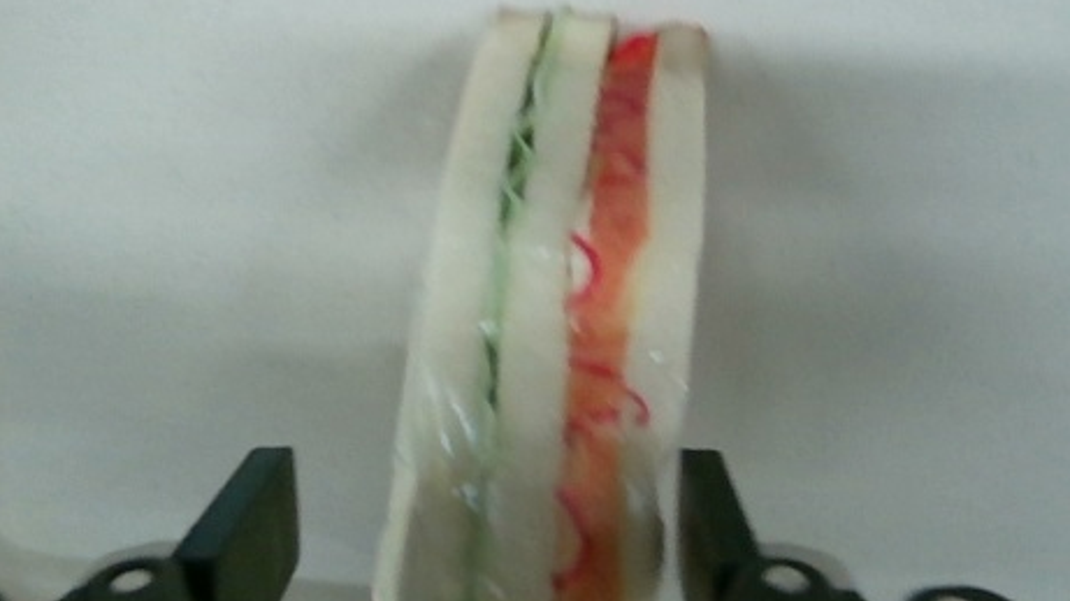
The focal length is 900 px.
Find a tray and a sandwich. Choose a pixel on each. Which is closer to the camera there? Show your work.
Tray: pixel (161, 89), depth ≈ 20.7 cm
Sandwich: pixel (553, 393), depth ≈ 14.7 cm
Comparison: 14.7 < 20.7
Closer to the camera: sandwich
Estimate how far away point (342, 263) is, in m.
0.220
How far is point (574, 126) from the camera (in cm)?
17.1
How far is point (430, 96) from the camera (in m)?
0.207
